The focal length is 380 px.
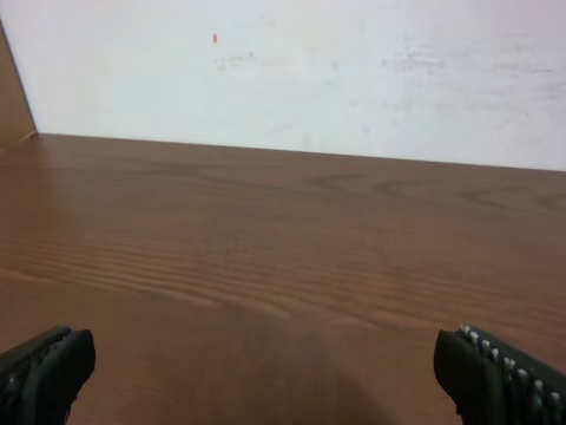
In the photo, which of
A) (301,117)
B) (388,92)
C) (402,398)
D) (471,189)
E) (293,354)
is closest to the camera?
(402,398)

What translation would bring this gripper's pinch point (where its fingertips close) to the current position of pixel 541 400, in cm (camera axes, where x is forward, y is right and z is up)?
(-2.6, 5.1, 0.1)

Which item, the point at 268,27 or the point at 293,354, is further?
the point at 268,27

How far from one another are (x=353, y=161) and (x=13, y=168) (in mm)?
519

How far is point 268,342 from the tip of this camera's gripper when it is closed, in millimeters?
217

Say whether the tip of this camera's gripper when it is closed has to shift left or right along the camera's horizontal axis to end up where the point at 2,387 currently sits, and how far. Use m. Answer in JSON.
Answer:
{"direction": "left", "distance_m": 0.047}

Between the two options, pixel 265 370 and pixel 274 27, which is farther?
pixel 274 27

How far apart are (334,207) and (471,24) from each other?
299mm

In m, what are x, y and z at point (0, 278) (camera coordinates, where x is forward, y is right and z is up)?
(0.356, -0.273, -0.063)

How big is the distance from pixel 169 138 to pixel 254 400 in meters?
0.497

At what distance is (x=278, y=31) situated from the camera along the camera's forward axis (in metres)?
0.541

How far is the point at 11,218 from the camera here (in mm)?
443

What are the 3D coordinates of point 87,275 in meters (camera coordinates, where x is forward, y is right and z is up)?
(0.362, -0.189, -0.061)

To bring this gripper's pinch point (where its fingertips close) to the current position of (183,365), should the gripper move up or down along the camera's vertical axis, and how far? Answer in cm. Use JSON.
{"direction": "down", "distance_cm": 8.0}

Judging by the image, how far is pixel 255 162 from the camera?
58.7 centimetres

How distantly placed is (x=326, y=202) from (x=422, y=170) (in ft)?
0.588

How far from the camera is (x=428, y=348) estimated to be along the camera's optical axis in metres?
0.301

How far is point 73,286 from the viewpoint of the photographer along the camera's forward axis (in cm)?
34.8

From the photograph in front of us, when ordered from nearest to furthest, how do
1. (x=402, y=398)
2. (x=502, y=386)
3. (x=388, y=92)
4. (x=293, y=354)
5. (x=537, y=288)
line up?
(x=502, y=386)
(x=402, y=398)
(x=293, y=354)
(x=537, y=288)
(x=388, y=92)

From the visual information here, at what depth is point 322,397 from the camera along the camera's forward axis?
263mm

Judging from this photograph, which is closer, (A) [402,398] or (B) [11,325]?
(A) [402,398]

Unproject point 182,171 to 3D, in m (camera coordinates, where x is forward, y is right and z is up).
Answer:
(0.556, -0.148, 0.060)

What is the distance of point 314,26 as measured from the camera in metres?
0.532

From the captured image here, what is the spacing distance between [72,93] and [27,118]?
0.107m

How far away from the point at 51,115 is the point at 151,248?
434mm

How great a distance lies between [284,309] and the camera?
331 mm

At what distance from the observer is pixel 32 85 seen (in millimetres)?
640
